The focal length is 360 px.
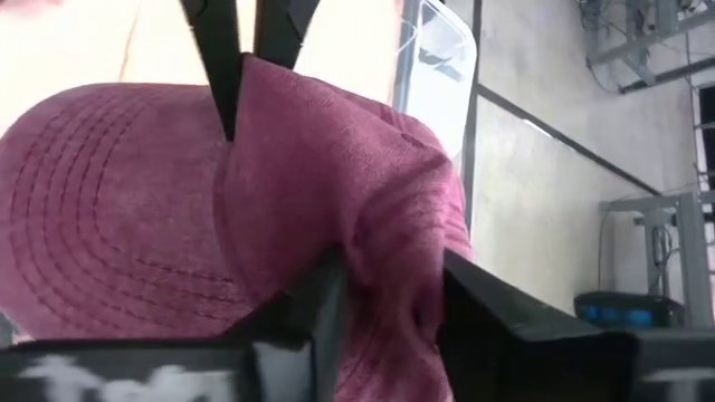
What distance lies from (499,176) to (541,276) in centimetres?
66.9

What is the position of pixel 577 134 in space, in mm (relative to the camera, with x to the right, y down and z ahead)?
(1638, -478, 2652)

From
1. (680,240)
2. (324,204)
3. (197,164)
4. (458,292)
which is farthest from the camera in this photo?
(680,240)

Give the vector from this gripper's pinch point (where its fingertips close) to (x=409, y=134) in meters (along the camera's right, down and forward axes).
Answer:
(0.006, -0.038, 0.001)

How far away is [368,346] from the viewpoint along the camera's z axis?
3.80 inches

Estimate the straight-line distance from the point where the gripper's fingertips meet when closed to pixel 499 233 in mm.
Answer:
2087

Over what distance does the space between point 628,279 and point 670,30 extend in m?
1.813

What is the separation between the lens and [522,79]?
7.771ft

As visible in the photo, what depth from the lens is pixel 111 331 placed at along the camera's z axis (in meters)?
0.111

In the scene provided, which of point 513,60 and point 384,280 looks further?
point 513,60

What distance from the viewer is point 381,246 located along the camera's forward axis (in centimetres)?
9.6

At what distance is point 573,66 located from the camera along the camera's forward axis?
2.779 m

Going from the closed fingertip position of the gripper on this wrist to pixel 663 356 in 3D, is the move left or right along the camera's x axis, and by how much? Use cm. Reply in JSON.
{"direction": "right", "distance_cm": 1.9}

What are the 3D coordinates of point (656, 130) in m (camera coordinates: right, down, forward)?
(2.931, -0.672, 3.481)

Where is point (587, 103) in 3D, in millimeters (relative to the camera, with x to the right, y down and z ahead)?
(1813, -751, 2805)

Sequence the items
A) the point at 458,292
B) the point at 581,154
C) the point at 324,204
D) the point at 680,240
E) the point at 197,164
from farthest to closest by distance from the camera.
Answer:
the point at 581,154
the point at 680,240
the point at 197,164
the point at 324,204
the point at 458,292

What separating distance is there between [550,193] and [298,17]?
8.547ft

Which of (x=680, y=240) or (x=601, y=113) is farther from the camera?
(x=601, y=113)

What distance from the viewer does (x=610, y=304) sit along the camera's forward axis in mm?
2172

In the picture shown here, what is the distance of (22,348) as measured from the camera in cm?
3.4

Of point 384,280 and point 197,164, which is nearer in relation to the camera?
point 384,280

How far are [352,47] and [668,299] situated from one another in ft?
7.998

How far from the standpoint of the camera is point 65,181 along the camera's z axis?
0.392 feet

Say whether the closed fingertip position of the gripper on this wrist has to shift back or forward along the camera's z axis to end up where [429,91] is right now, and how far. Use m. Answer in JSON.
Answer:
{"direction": "forward", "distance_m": 0.382}

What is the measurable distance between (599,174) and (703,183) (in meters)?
2.018

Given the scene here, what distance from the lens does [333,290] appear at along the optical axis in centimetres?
7.6

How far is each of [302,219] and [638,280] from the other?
3.593m
